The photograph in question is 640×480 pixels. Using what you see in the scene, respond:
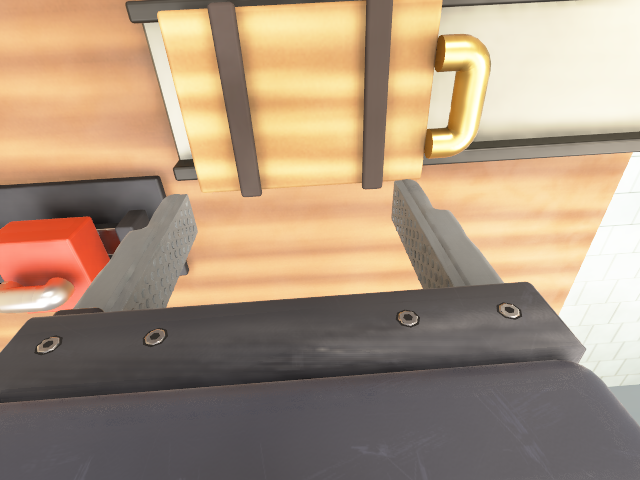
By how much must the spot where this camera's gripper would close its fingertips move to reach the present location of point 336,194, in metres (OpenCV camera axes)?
(0.025, -0.020, 0.117)

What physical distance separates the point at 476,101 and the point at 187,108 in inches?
5.72

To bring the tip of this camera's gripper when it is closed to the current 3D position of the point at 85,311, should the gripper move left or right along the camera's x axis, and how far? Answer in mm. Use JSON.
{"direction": "left", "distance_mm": 48}

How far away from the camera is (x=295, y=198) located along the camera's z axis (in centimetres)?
28.0

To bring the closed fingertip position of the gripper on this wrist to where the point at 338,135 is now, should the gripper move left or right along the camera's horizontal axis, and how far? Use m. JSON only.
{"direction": "right", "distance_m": 0.022}

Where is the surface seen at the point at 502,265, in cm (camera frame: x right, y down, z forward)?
(16.9, 2.4, 32.9)

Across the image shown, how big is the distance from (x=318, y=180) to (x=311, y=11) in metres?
0.08

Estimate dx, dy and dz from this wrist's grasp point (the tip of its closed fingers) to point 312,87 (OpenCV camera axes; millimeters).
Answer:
(8, -61, 17)

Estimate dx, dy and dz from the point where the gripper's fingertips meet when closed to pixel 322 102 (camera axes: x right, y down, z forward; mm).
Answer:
(13, -55, 21)

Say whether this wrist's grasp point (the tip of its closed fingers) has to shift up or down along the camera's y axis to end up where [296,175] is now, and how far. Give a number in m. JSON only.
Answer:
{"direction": "up", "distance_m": 0.022}

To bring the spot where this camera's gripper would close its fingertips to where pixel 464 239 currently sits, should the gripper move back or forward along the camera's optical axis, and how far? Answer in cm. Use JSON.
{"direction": "back", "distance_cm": 4.6}

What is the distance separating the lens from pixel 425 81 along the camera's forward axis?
0.18m

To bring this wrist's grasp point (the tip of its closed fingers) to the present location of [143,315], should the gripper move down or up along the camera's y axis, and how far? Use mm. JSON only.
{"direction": "down", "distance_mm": 31}

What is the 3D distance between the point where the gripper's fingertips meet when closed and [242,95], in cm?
6.2

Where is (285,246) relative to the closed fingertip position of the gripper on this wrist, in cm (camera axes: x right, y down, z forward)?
(-1.7, 2.1, 14.1)

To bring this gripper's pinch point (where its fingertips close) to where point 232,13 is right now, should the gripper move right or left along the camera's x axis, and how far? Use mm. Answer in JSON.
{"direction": "left", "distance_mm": 26}

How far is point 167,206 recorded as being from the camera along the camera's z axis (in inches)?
5.70

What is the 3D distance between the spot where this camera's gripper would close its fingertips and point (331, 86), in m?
0.07

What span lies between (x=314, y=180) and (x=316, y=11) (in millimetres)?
83

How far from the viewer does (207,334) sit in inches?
2.78
